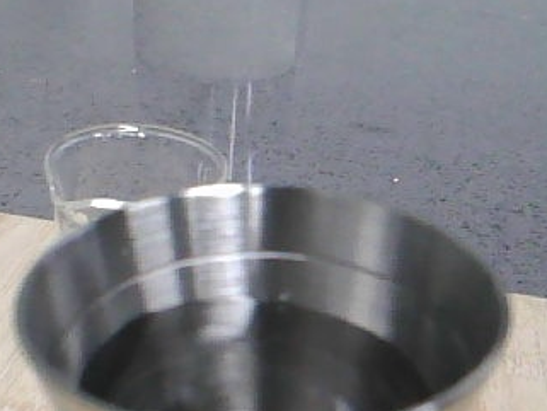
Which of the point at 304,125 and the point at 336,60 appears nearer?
the point at 304,125

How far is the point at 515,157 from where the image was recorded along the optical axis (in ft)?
1.51

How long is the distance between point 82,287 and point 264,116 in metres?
0.39

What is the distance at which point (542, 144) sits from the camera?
483 millimetres

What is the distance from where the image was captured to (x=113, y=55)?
54.7 cm

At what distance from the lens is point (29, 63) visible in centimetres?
51.7

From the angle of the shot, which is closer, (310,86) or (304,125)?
(304,125)

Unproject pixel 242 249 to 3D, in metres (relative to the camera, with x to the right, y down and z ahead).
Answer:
(-0.004, 0.005, 0.103)

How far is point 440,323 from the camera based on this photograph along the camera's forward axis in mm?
90

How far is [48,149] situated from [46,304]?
34.2 cm

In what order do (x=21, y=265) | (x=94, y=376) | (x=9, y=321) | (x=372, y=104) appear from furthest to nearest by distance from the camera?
(x=372, y=104), (x=21, y=265), (x=9, y=321), (x=94, y=376)

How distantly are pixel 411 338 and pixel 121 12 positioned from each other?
0.57 metres

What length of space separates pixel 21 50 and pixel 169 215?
0.47 metres

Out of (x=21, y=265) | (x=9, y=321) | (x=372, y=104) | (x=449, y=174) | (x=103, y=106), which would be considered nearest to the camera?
(x=9, y=321)

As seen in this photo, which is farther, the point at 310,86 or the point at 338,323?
the point at 310,86

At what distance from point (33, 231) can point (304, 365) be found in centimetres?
23.1

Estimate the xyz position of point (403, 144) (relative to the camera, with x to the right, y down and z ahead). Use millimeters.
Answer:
(71, -33, 463)

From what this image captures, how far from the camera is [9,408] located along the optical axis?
23.1 cm

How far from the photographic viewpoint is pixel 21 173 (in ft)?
1.28

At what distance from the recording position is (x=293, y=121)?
0.47 meters

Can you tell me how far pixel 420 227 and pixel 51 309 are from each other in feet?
0.13

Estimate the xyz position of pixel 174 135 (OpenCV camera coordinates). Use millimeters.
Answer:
(-52, -36, 440)

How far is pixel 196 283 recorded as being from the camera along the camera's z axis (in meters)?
0.10
